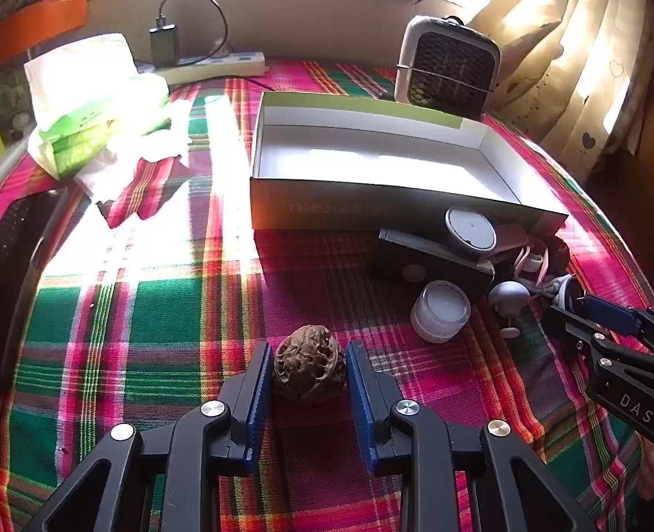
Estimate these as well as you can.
Operator: How far back from the lens is point <354, 210>? Roughly is fine. Reply in plain English.
Robot: Point <354, 210> sits 7 inches from the camera.
Operator: When you look at this picture and think about how far things are from the camera, which would you say is nearer, point <270, 342> or point <115, 482>? Reply in plain English.
Robot: Point <270, 342> and point <115, 482> differ in depth, and the closer of them is point <115, 482>.
Operator: Any idea how far point <276, 472> is from point <216, 468>? Roughly is fine. Reply in plain English.
Robot: The 3D distance between point <276, 472> and point <216, 468> comes to 2 inches.
Operator: What depth does the camera see point <217, 167> at? Roughly is fine. Reply in plain English.
Robot: From the viewpoint of this photo, point <217, 167> is 8 inches away.
Operator: Range to point <276, 472>? Roughly is fine. Reply in plain English.
Robot: The estimated depth of point <276, 472> from the camera is 4 inches.
Operator: Please determine whether point <291, 379> is closer to the camera than point <216, 468>. (Y/N)
Robot: N
